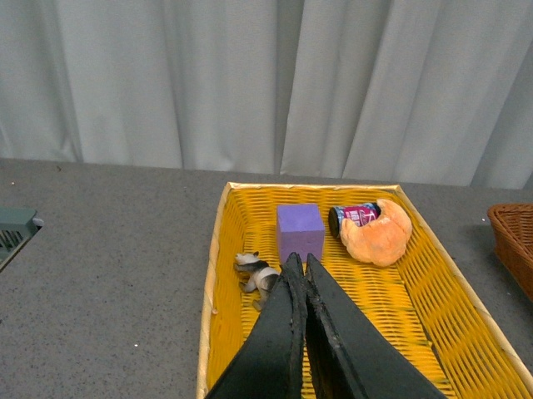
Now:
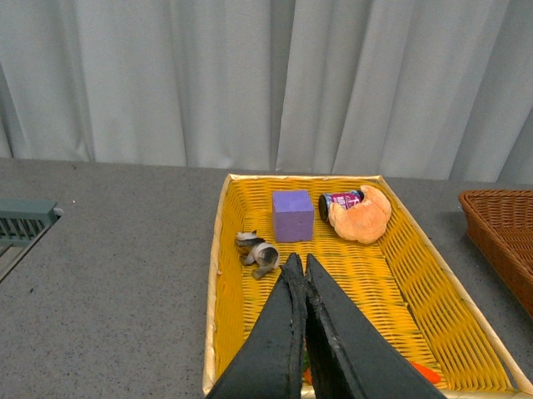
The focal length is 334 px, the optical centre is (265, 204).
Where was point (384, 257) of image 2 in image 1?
[403, 282]
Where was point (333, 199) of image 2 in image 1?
[346, 214]
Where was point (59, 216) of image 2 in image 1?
[39, 227]
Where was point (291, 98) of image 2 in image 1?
[299, 96]
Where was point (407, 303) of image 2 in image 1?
[431, 343]
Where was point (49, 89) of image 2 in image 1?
[28, 82]
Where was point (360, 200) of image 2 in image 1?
[376, 216]
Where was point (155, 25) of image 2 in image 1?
[145, 11]
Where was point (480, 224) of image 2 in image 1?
[515, 248]
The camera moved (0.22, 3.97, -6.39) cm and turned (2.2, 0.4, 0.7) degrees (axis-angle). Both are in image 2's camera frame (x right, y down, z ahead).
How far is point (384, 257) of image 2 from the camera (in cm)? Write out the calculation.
Same point in image 1: (403, 282)
Lens distortion: small
Without the rotation = (403, 282) rotated by (-2.2, -0.4, -0.7) degrees = (403, 294)
Shift in y = 294 - 257 = 37 px
Pixels from centre = 294 - 204 = 90 px
Depth = (focal length × move down - pixels from centre × move ahead) / shift = (334 × 3.97 - 90 × (-6.39)) / 37 = (1325.98 - (-575.1)) / 37 = 1901.08 / 37 = 51.4 cm
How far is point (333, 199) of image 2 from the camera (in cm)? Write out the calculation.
Same point in image 1: (346, 214)
Lens distortion: small
Without the rotation = (346, 214) rotated by (-2.2, -0.4, -0.7) degrees = (344, 226)
Shift in y = 226 - 199 = 27 px
Pixels from centre = 226 - 204 = 22 px
Depth = (focal length × move down - pixels from centre × move ahead) / shift = (334 × 3.97 - 22 × (-6.39)) / 27 = (1325.98 - (-140.58)) / 27 = 1466.56 / 27 = 54.3 cm
